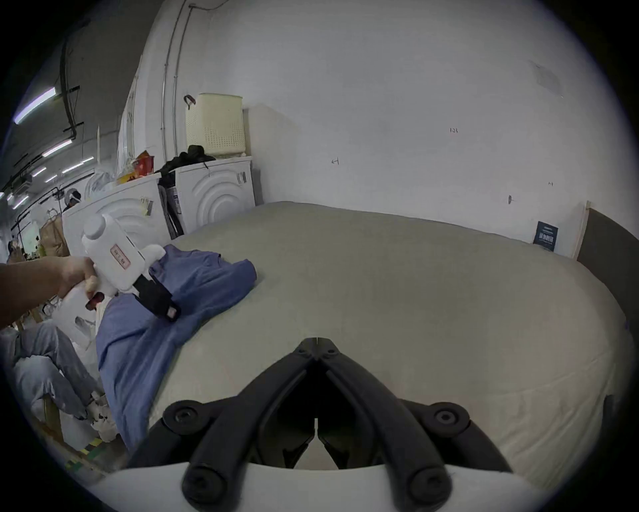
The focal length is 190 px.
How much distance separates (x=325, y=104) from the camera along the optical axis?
0.84m

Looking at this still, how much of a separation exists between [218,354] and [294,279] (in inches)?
7.98

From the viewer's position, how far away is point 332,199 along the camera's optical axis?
110.3 cm

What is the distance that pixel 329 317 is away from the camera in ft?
0.92

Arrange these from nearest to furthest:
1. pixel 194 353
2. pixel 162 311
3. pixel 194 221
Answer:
pixel 194 353 < pixel 162 311 < pixel 194 221

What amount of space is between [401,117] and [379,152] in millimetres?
221

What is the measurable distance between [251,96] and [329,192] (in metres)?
0.95

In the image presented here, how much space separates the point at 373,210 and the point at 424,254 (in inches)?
24.66

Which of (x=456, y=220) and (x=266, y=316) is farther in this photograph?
(x=456, y=220)

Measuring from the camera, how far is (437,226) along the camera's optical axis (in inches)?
24.72

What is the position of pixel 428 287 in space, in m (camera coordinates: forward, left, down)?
(0.325, -0.210, 0.060)

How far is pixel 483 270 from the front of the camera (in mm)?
352

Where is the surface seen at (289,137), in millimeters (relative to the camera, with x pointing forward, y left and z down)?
(1035, 190, -749)

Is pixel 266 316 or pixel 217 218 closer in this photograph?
pixel 266 316

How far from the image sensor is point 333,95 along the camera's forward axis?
0.79 metres

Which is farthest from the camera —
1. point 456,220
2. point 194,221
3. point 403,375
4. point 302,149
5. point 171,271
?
point 302,149

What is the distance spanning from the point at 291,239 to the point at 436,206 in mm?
758

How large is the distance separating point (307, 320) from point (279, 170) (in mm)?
1158

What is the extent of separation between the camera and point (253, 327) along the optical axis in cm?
26.9

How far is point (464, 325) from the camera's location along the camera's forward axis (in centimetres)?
23.1

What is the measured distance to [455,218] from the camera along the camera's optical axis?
798 millimetres

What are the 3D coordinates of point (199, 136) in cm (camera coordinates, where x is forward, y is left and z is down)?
(87.8, 76.0, -75.8)

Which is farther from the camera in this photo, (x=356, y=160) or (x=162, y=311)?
(x=356, y=160)
